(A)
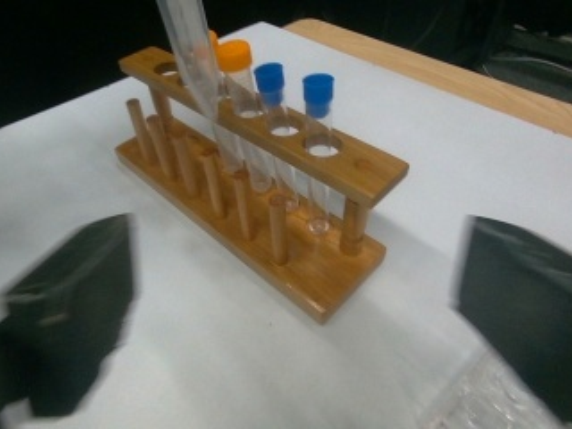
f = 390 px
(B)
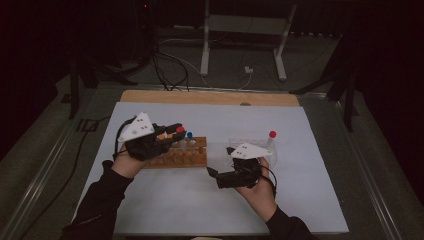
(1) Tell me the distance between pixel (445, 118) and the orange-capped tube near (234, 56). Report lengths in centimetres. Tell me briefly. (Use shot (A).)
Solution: Close to 25.1 cm.
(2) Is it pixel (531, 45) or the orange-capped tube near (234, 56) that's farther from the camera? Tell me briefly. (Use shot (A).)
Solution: Pixel (531, 45) is the farther one.
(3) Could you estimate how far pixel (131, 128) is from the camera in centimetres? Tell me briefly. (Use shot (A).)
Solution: Roughly 38.9 cm.
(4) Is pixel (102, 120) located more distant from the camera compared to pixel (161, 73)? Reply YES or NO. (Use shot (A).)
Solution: YES
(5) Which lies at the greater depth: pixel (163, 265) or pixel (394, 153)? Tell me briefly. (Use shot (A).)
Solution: Pixel (394, 153) is more distant.
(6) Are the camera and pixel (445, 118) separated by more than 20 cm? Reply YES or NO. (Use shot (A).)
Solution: YES
